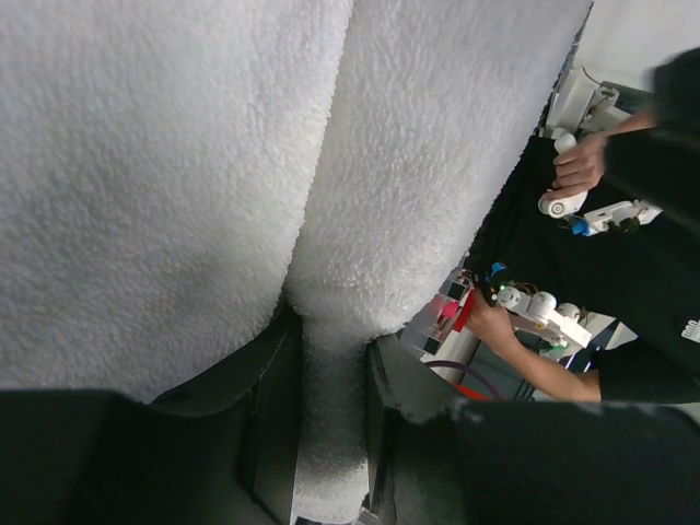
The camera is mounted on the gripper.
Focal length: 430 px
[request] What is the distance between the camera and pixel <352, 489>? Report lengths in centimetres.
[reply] 13.4 centimeters
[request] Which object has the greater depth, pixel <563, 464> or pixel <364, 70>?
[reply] pixel <364, 70>
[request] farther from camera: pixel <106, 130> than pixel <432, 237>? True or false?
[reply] false
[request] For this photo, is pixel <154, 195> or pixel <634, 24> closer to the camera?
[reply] pixel <154, 195>
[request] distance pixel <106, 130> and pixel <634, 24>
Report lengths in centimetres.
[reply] 117.6 centimeters
